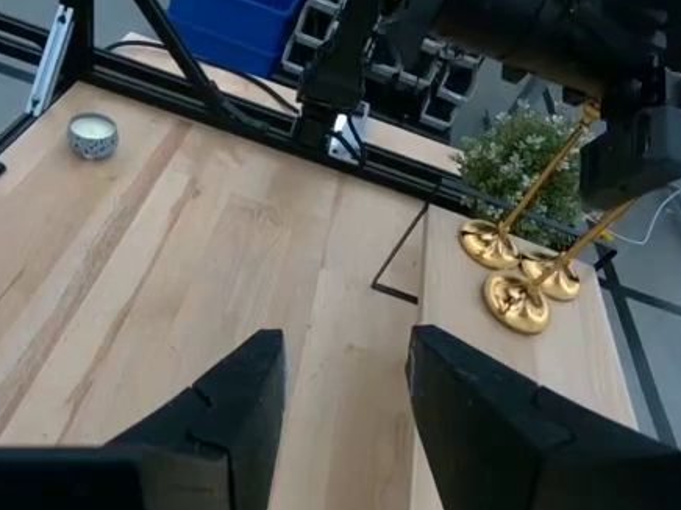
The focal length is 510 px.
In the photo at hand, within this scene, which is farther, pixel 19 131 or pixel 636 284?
pixel 636 284

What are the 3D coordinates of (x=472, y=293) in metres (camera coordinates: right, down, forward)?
(0.121, 0.036, 0.481)

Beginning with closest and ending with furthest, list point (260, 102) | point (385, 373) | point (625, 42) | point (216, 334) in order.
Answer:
1. point (625, 42)
2. point (216, 334)
3. point (385, 373)
4. point (260, 102)

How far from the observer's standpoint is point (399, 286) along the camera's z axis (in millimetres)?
673

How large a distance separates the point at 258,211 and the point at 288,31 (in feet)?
6.16

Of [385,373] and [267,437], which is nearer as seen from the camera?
[267,437]

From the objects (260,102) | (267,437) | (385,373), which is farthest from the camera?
(260,102)

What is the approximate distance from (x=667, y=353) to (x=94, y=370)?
2371 mm

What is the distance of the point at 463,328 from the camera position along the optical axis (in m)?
0.45

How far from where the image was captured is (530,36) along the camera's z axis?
27.3cm

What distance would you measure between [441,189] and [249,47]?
177.7 cm

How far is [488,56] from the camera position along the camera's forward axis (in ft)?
0.96

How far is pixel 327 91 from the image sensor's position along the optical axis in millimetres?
720

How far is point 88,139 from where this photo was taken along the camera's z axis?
61.1 centimetres

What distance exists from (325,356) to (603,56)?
388 mm

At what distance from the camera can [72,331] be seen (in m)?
0.47

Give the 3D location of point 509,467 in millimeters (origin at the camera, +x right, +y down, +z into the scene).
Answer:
(21, 27, 66)

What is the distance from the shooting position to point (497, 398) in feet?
0.24

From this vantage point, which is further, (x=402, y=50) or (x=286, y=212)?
(x=286, y=212)

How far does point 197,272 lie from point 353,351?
0.20 m

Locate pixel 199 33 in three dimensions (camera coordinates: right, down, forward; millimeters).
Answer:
(-653, -1022, 2278)

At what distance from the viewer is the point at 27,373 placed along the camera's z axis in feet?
1.42

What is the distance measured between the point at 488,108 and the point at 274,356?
3.00 meters
